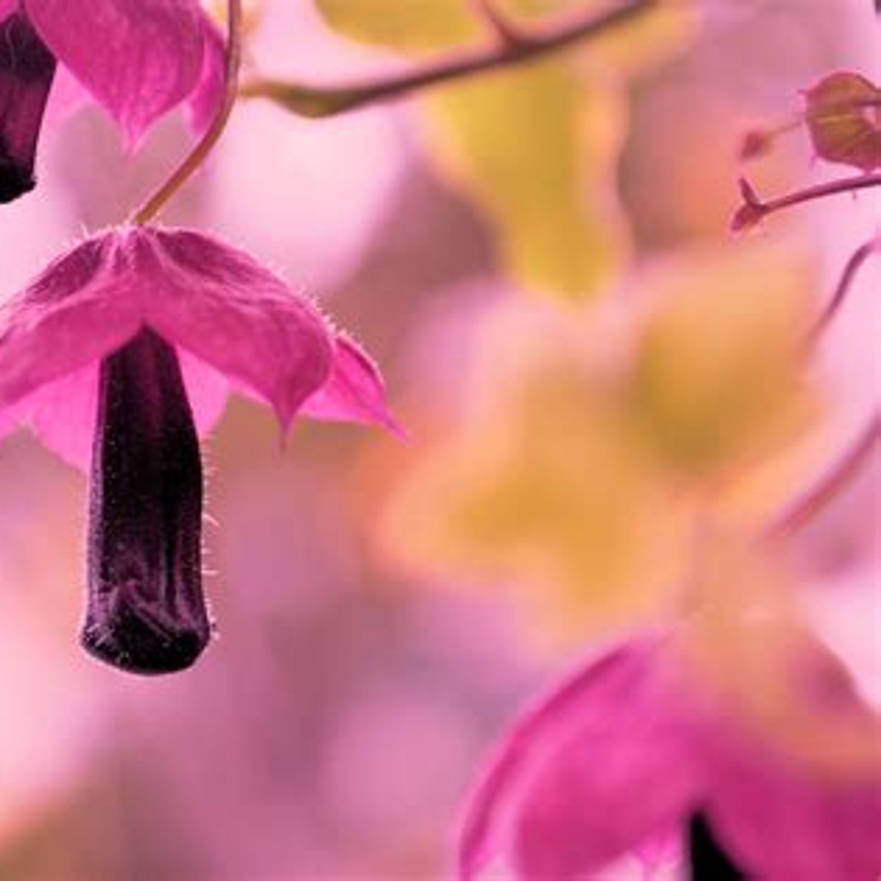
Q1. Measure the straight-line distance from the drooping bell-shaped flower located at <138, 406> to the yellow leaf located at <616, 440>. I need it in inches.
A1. 4 inches

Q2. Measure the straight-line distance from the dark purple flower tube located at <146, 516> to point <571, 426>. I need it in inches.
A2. 5 inches

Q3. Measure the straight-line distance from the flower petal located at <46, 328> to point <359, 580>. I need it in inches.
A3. 11 inches

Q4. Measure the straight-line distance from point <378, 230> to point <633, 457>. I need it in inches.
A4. 7 inches

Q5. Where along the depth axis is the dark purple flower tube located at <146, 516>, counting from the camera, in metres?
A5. 0.34 metres

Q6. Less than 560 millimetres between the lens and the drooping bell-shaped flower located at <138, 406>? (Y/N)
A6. Y

